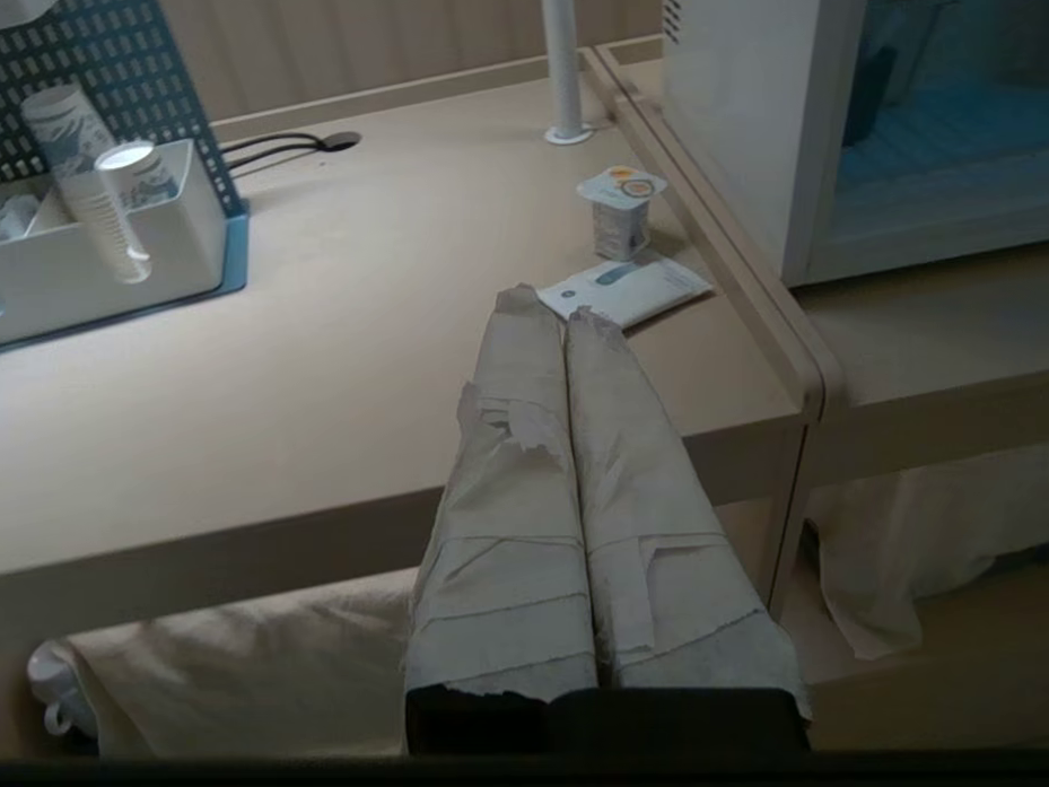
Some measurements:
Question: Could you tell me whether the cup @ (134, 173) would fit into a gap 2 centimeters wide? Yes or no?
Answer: No.

